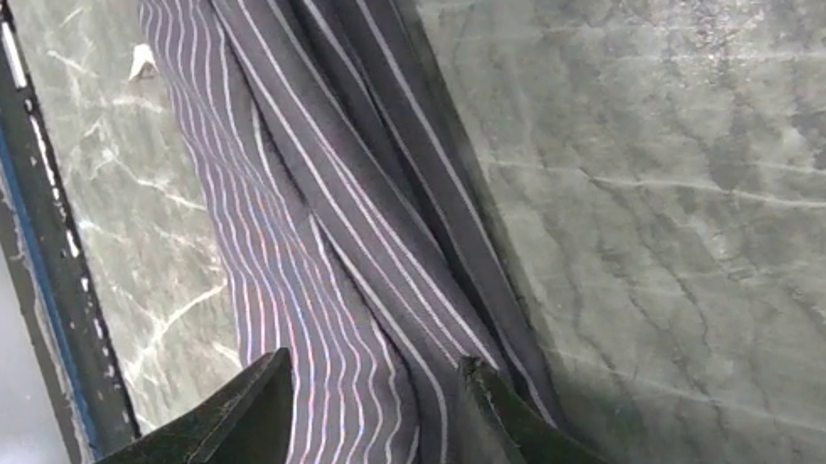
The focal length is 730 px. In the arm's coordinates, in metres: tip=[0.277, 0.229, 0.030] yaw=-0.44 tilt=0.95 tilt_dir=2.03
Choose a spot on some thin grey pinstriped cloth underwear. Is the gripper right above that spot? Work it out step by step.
Thin grey pinstriped cloth underwear: at (368, 284)
Where the gripper would land: (426, 350)
Gap right in the picture ≈ -0.017 m
Gap up in the picture ≈ 0.011 m
Picture right, in the arm's axes = (cos(yaw), sin(yaw)) = (cos(-0.44), sin(-0.44)) = (0.905, -0.426)
Picture up, in the arm's axes = (-sin(yaw), cos(yaw)) = (0.426, 0.905)
Move = gap right · picture right + gap up · picture up = -0.017 · (0.905, -0.426) + 0.011 · (0.426, 0.905) = (-0.011, 0.017) m
Target = tip + move = (0.277, 0.229) + (-0.011, 0.017) = (0.266, 0.246) m
Length of the move = √((-0.011)² + 0.017²) = 0.02025 m
Lined up (within 0.02 m)? 0.02025 ≥ 0.02, so no
